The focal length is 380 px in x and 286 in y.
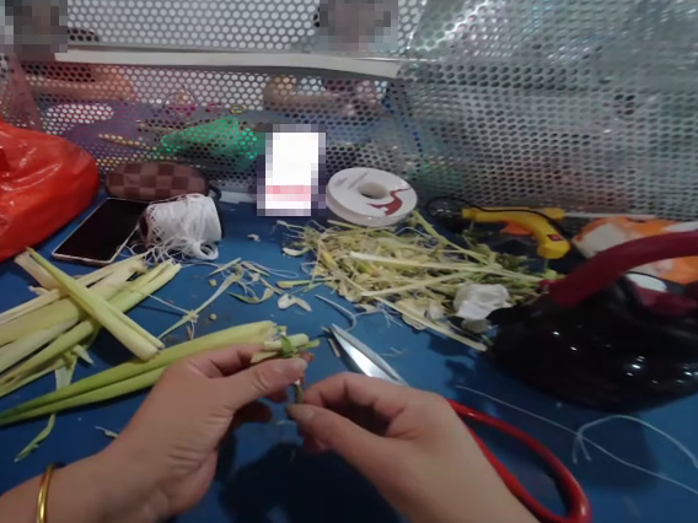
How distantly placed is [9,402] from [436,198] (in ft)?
1.944

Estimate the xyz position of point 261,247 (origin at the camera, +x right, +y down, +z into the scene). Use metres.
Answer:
(-0.110, -0.022, 0.489)

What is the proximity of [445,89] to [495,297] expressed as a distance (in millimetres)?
356

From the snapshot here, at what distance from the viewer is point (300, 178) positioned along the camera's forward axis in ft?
1.772

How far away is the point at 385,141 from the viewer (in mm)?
564

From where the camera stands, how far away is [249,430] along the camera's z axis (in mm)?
301

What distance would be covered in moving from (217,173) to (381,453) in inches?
20.07

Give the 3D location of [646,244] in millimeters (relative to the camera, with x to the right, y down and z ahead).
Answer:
(175, -19, 334)

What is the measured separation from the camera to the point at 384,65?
438 mm

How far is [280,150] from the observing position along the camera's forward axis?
0.509 metres

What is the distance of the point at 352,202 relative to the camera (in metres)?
0.514

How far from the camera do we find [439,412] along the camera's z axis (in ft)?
0.773

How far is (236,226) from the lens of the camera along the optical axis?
1.678ft

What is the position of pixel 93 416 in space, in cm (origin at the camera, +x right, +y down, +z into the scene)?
(-19.2, 16.4, 26.4)

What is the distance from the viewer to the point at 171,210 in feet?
1.309
